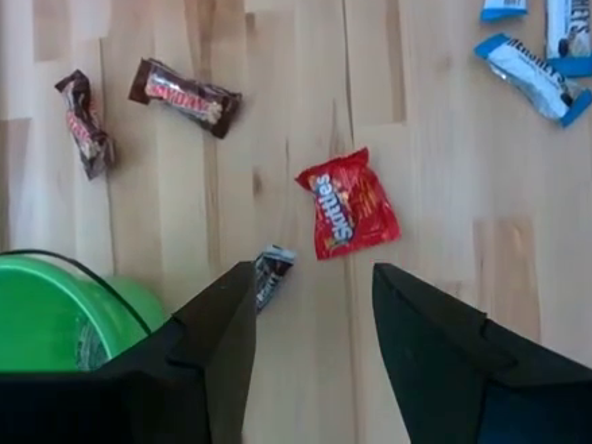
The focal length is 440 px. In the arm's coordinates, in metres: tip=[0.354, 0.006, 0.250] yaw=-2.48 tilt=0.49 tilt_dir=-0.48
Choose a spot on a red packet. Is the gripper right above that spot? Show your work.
Red packet: at (349, 201)
Spot straight below the gripper: (358, 257)
Gap right in the picture ≈ -0.005 m
Gap up in the picture ≈ 0.044 m
Picture right, in the arm's axes = (cos(yaw), sin(yaw)) = (cos(-2.48), sin(-2.48)) = (-0.789, -0.614)
Picture up, in the arm's axes = (-sin(yaw), cos(yaw)) = (0.614, -0.789)
Move = gap right × picture right + gap up × picture up = -0.005 × (-0.789, -0.614) + 0.044 × (0.614, -0.789) = (0.031, -0.032) m
Goal = tip + move = (0.354, 0.006) + (0.031, -0.032) = (0.385, -0.026) m
Length of the move = √(0.031² + (-0.032)²) = 0.045 m
Lined up (within 0.02 m)? 0.045 ≥ 0.02, so no
